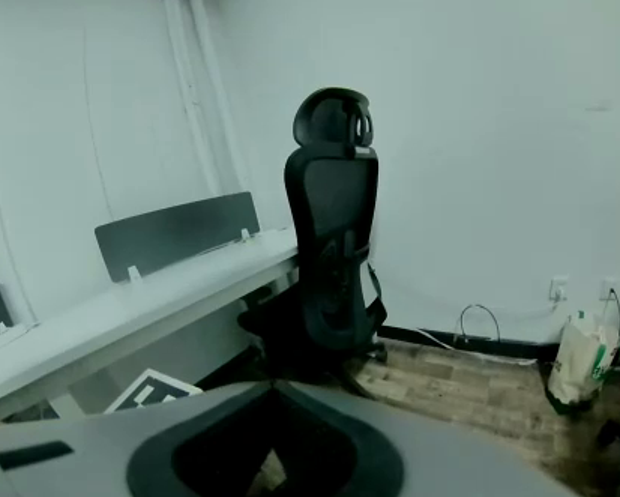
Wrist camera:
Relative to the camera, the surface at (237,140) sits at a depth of 123.0 cm.
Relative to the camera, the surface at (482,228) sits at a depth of 86.3 cm.
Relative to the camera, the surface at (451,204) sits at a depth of 91.3 cm.
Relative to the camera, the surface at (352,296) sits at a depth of 73.5 cm.
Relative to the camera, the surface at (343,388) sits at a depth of 97.6 cm.
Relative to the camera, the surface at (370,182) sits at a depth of 83.7 cm.
